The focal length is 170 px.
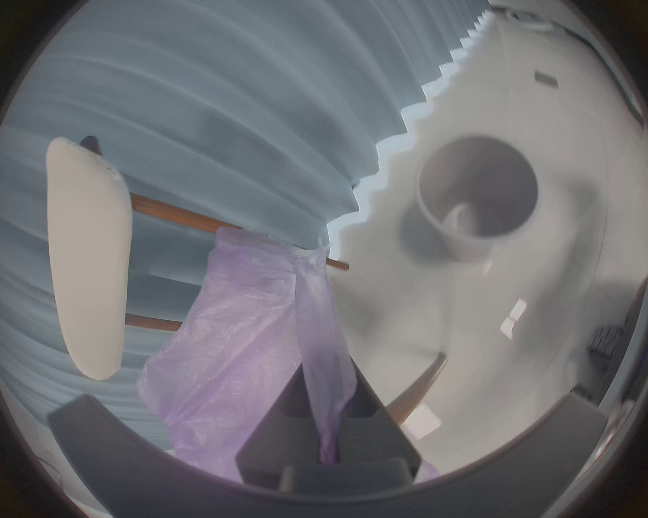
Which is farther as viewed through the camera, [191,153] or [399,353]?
[399,353]

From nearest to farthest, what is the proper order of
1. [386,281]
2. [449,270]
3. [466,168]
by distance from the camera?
[466,168] < [449,270] < [386,281]

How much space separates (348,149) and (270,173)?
9.89 inches

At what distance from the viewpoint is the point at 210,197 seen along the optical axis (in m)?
0.346

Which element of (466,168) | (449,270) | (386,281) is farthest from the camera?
(386,281)

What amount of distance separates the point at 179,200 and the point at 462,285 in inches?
27.75

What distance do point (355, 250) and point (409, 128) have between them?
22.32 inches

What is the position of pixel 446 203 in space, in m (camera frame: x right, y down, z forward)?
(0.328, -0.150, 0.399)

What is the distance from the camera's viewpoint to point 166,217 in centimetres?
23.6

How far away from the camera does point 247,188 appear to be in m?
0.432

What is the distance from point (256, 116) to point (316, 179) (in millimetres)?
226

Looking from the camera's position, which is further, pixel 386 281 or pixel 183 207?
pixel 386 281

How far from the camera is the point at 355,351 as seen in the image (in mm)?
541

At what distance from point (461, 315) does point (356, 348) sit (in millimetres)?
339

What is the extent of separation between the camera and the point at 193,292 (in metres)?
0.453

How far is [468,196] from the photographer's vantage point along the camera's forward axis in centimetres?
37.3

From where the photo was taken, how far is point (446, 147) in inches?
10.39

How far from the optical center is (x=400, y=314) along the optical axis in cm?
47.8

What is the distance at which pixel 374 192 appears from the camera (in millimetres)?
631

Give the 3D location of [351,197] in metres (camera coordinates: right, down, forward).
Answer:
(0.096, -0.218, 0.595)

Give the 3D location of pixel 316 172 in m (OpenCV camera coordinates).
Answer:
(-0.021, -0.237, 0.449)

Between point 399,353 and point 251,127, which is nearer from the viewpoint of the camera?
point 251,127

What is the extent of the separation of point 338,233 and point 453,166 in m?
0.473
